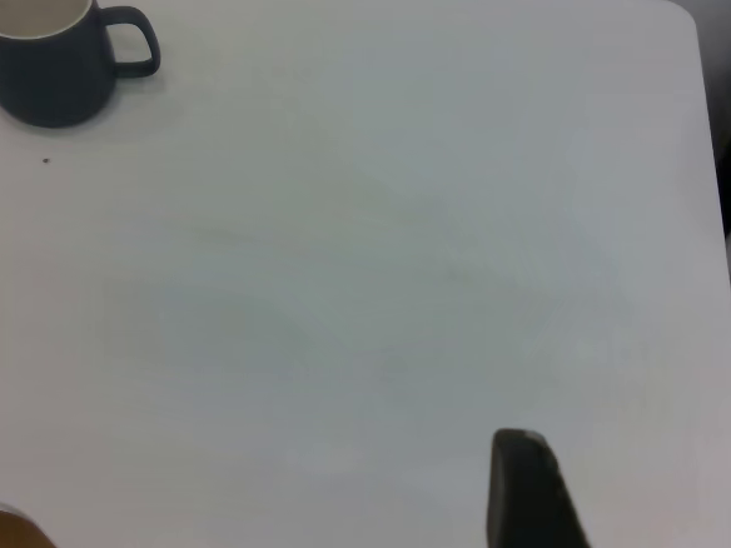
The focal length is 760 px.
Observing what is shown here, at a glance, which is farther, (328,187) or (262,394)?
(328,187)

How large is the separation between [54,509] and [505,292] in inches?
12.45

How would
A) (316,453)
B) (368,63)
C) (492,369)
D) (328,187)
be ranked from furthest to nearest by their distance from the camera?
(368,63)
(328,187)
(492,369)
(316,453)

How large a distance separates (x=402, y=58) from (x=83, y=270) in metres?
0.31

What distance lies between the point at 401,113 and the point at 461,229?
115mm

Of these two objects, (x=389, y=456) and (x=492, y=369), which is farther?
(x=492, y=369)

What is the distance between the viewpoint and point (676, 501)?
47.5 centimetres

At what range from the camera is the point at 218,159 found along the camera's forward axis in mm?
562

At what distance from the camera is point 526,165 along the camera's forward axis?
0.59 m

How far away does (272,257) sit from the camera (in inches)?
20.70

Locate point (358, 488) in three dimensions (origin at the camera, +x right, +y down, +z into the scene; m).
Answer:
(-0.004, 0.128, 0.454)

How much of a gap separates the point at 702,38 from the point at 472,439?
528 mm

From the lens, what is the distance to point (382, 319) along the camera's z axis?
51.3cm

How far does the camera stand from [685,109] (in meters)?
0.65

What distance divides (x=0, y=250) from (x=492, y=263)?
0.34m

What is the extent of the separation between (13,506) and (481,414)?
0.28 metres

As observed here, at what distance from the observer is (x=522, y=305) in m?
0.53

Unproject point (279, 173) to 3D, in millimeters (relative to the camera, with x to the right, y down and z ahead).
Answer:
(-64, -75, 563)

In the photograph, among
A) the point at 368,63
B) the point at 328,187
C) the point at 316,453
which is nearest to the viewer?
the point at 316,453

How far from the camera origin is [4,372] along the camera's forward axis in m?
0.46

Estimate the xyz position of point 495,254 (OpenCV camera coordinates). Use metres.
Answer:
(0.093, -0.014, 0.550)

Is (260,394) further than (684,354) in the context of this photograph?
No

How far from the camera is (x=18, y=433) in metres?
0.45
